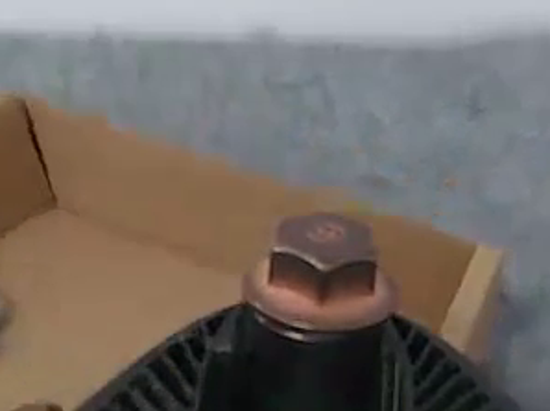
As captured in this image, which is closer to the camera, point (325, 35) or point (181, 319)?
point (181, 319)

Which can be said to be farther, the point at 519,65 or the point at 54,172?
the point at 519,65

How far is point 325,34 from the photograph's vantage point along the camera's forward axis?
335 millimetres

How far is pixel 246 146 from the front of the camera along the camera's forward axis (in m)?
0.28

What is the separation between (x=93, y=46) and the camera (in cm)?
33.8

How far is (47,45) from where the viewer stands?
34.1 cm

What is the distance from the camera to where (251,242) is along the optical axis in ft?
0.74

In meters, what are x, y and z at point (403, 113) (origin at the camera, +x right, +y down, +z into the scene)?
(0.046, -0.033, 0.294)

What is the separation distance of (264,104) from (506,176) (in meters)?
0.09

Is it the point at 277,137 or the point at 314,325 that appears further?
the point at 277,137

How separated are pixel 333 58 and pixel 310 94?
0.092ft

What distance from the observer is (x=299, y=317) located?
106mm

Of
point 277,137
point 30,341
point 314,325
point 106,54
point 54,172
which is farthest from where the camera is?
point 106,54

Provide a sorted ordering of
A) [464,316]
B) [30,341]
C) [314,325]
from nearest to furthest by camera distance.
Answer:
[314,325], [464,316], [30,341]

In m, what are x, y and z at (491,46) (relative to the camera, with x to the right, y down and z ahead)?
(0.088, -0.064, 0.328)

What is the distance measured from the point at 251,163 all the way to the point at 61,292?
2.95 inches

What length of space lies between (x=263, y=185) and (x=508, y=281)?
75 millimetres

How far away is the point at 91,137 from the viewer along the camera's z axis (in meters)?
0.24

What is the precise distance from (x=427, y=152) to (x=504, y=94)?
47 millimetres

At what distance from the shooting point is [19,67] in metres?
0.33

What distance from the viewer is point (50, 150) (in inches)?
9.75

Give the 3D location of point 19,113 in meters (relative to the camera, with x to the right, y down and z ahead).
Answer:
(-0.071, -0.026, 0.241)

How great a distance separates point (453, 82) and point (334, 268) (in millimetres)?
218
